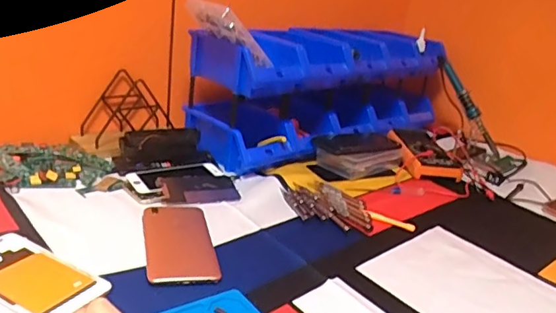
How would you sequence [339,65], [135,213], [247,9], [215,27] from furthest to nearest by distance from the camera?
[247,9]
[339,65]
[215,27]
[135,213]

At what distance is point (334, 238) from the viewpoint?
2.108 feet

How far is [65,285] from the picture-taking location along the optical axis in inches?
19.18

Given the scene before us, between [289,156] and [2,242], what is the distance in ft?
1.49

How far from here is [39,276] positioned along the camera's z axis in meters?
0.49

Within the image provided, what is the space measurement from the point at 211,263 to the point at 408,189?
15.46 inches

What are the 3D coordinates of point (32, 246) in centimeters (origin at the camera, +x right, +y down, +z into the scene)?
(-26.2, 9.6, 54.8)

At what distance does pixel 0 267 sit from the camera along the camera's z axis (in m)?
0.51

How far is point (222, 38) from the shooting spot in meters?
0.77

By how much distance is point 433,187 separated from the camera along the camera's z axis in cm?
83.2

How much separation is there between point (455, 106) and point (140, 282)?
792 millimetres

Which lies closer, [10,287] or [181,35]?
[10,287]

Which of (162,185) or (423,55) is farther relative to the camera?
(423,55)

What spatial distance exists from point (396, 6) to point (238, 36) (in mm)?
719

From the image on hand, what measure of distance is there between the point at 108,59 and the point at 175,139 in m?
0.20

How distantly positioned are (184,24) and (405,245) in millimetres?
519

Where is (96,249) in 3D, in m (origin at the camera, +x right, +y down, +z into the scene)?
(-0.197, 0.101, 0.557)

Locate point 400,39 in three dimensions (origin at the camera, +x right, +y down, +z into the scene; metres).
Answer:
(0.253, -0.240, 1.057)

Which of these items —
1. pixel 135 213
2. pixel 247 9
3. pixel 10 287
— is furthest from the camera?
pixel 247 9

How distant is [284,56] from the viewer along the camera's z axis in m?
0.82

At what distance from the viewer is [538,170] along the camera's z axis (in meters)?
0.97

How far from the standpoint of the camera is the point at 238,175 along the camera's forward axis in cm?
79.9

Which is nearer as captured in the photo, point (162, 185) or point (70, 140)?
point (162, 185)
